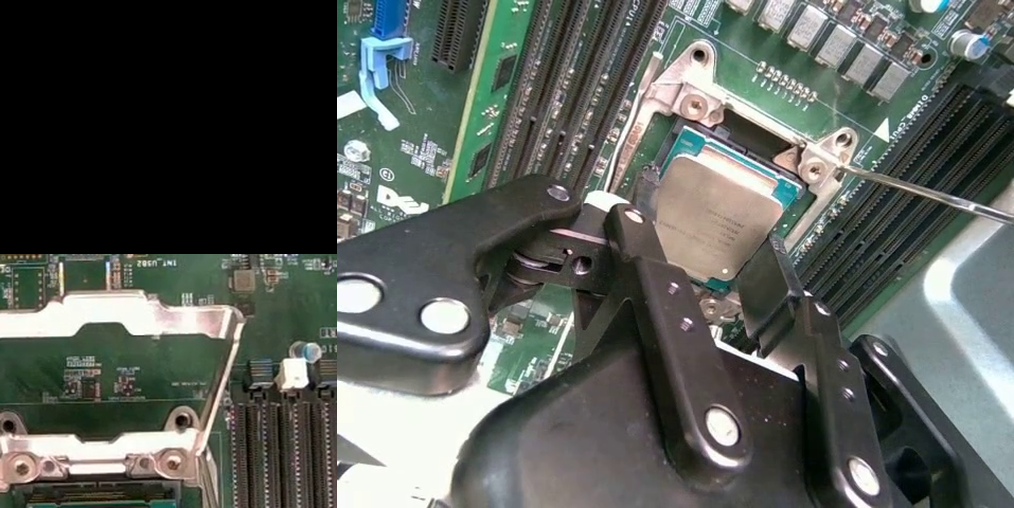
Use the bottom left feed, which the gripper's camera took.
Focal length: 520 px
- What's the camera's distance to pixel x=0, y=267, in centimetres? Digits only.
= 15.9
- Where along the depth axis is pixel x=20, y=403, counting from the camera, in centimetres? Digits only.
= 16.1
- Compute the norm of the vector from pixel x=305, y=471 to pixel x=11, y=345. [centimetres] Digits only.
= 10.0
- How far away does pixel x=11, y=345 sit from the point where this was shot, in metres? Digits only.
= 0.160
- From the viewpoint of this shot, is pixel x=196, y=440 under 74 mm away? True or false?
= False
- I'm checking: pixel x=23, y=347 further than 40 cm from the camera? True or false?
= False
